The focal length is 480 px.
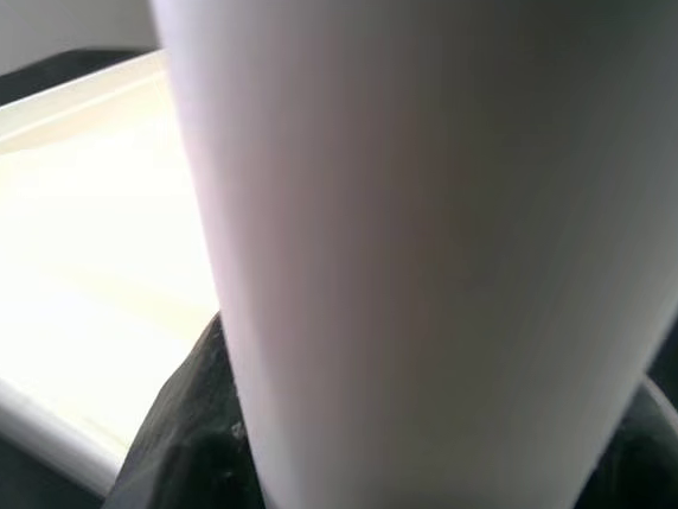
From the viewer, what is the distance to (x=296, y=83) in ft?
0.144

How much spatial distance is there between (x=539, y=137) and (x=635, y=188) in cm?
1.2

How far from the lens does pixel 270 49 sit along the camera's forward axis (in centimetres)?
4.3

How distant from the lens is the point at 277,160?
0.048 m

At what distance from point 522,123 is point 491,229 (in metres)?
0.010

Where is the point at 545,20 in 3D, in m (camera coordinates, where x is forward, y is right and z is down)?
(0.039, 0.017, -0.019)

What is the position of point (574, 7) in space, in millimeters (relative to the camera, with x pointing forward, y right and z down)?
(39, 19, -20)

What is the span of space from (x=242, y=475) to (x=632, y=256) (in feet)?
0.174

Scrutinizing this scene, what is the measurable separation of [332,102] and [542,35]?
0.019m

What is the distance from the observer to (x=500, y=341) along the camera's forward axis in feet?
0.175

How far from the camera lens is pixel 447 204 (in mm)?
46

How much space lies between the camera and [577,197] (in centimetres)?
4.5

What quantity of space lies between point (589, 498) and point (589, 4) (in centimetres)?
6.1

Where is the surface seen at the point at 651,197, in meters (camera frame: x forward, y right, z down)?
(0.047, 0.031, -0.006)

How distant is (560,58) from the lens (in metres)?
0.040

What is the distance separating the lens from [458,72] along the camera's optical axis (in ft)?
0.134

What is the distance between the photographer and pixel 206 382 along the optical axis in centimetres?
6.4
